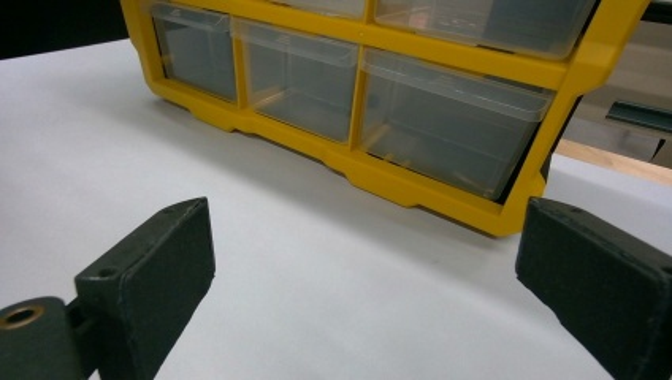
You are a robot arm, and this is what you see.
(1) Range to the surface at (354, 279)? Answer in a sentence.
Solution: In this image, the depth of the surface at (354, 279) is roughly 204 millimeters.
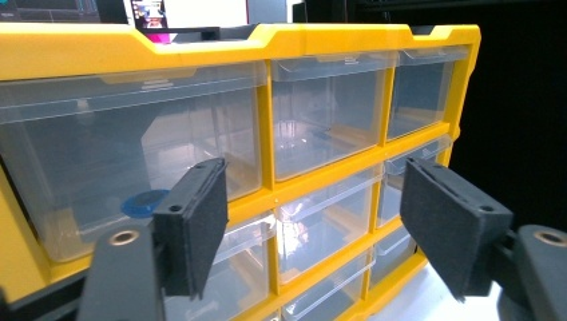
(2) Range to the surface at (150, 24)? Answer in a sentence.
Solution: In this image, the depth of the surface at (150, 24) is roughly 1437 millimeters.
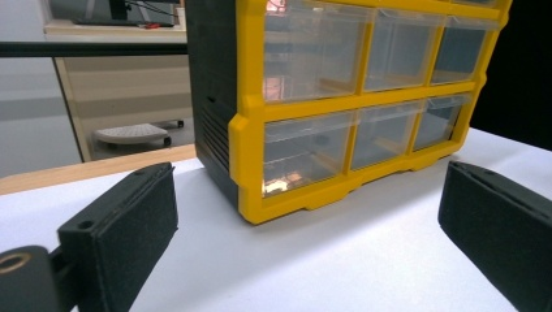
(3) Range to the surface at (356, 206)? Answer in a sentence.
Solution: In this image, the depth of the surface at (356, 206) is roughly 323 millimeters.
